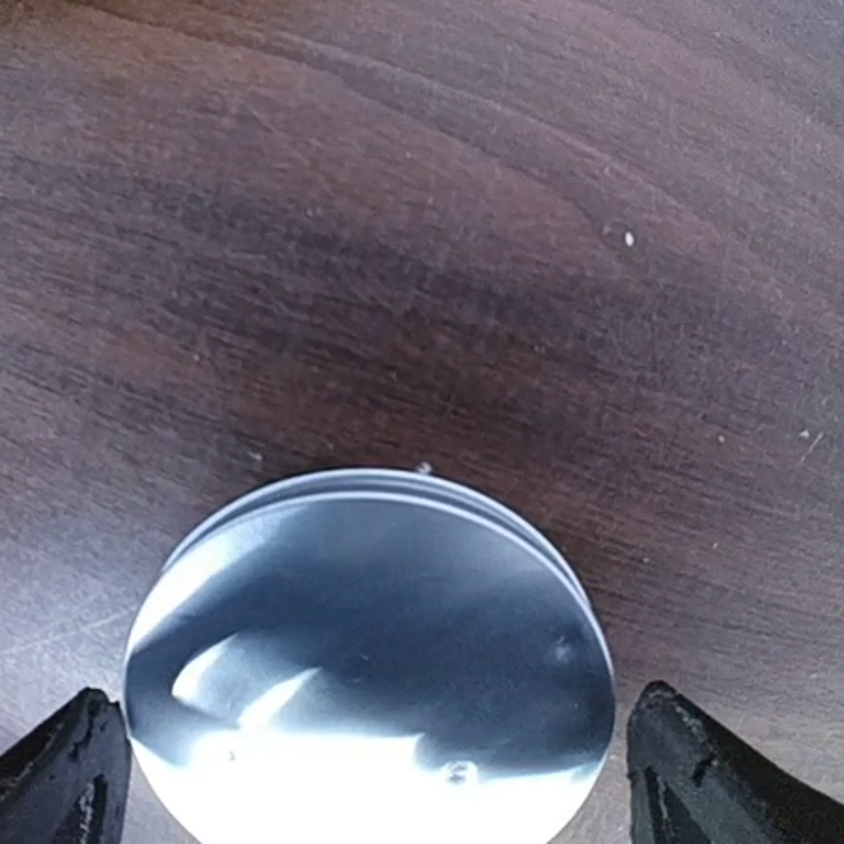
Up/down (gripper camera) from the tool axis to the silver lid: Up.
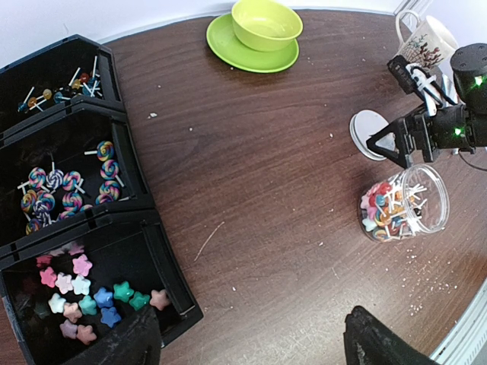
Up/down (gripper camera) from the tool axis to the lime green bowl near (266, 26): Up.
